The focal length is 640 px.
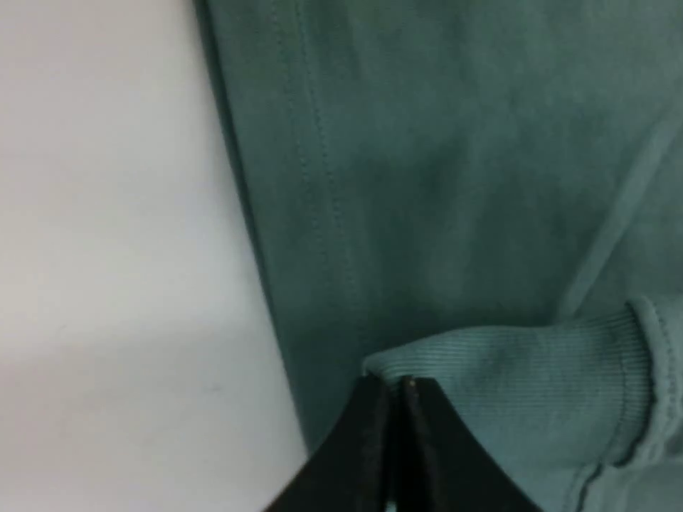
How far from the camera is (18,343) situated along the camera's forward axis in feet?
0.569

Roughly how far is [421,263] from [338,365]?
0.037 m

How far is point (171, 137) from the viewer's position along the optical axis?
171 millimetres

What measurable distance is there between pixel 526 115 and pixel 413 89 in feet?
0.112

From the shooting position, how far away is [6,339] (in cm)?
17.3

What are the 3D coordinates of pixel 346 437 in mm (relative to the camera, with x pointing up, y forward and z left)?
(-26, 92, -1)

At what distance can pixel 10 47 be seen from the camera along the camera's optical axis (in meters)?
0.166

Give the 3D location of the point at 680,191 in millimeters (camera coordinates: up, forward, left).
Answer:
(19, 187, -101)

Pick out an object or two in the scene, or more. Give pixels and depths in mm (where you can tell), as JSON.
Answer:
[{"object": "ribbed sleeve cuff", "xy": [528, 385]}, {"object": "stitched hem", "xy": [308, 178], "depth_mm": 174}]

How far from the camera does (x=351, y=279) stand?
0.176m

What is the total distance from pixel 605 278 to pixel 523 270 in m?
0.026

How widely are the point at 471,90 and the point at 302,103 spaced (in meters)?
0.048

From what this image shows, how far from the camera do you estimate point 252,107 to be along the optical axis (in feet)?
0.563

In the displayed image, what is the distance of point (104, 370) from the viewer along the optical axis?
17.5cm

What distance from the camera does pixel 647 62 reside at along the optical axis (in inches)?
7.31
